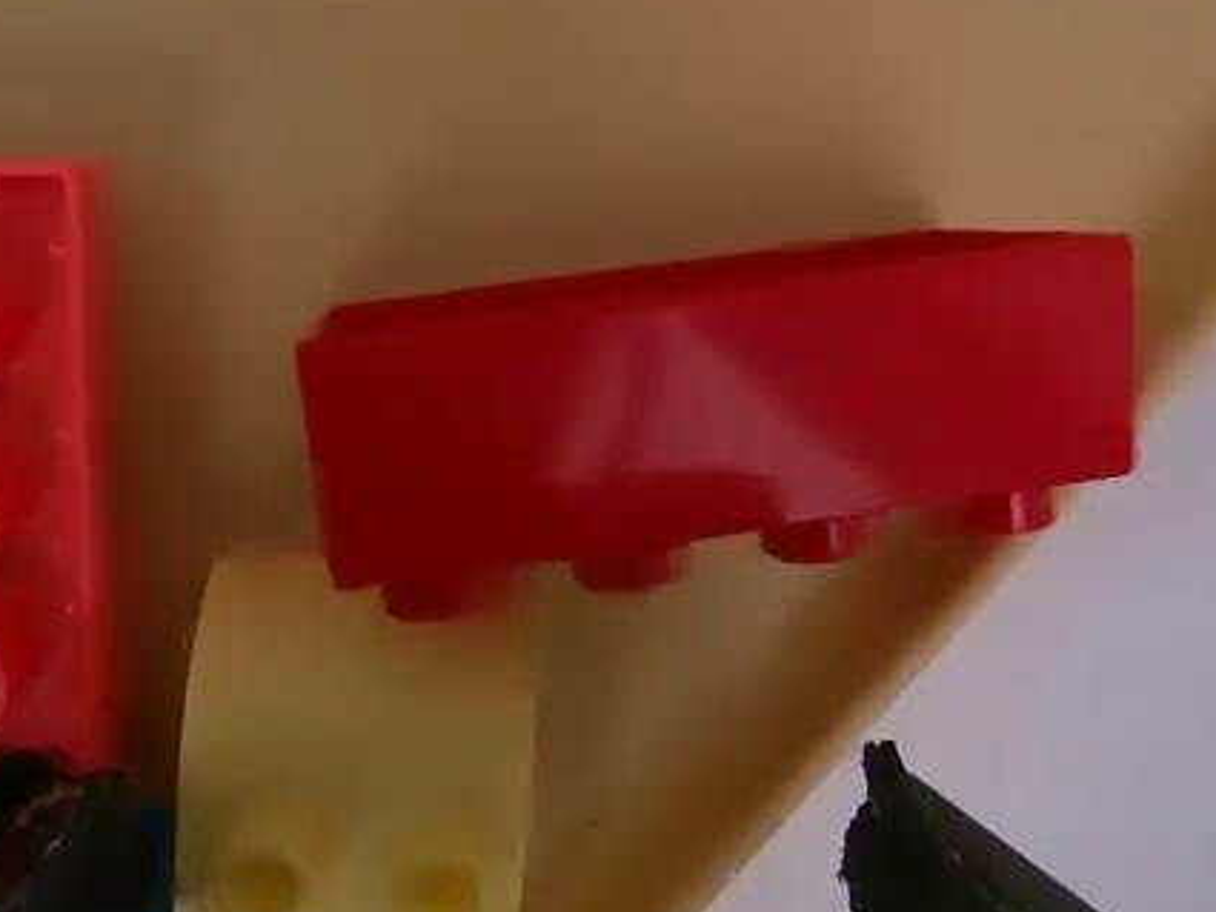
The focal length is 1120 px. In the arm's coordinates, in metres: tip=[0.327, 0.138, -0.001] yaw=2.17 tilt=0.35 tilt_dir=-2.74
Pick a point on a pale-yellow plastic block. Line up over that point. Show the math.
Pale-yellow plastic block: pixel (356, 776)
Going straight down, the gripper lands at: (486, 810)
Gap right in the image ≈ -0.011 m
Gap up in the image ≈ 0.004 m
Image right, in the arm's axes = (cos(yaw), sin(yaw)) = (cos(2.17), sin(2.17)) = (-0.564, 0.826)
Image up, in the arm's axes = (-sin(yaw), cos(yaw)) = (-0.826, -0.564)
Move = gap right × image right + gap up × image up = -0.011 × (-0.564, 0.826) + 0.004 × (-0.826, -0.564) = (0.003, -0.011) m
Target = tip + move = (0.327, 0.138) + (0.003, -0.011) = (0.330, 0.127) m
Distance to move = √(0.003² + (-0.011)²) = 0.011 m
Lined up to begin with (within 0.02 m)? 0.011 < 0.02, so yes
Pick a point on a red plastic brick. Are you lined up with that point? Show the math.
Red plastic brick: pixel (731, 395)
Going straight down, the gripper lands at: (486, 810)
Gap right in the image ≈ 0.020 m
Gap up in the image ≈ 0.038 m
Image right, in the arm's axes = (cos(yaw), sin(yaw)) = (cos(2.17), sin(2.17)) = (-0.564, 0.826)
Image up, in the arm's axes = (-sin(yaw), cos(yaw)) = (-0.826, -0.564)
Move = gap right × image right + gap up × image up = 0.020 × (-0.564, 0.826) + 0.038 × (-0.826, -0.564) = (-0.043, -0.005) m
Target = tip + move = (0.327, 0.138) + (-0.043, -0.005) = (0.284, 0.133) m
Distance to move = √((-0.043)² + (-0.005)²) = 0.043 m
Lined up (within 0.02 m)? 0.043 ≥ 0.02, so no
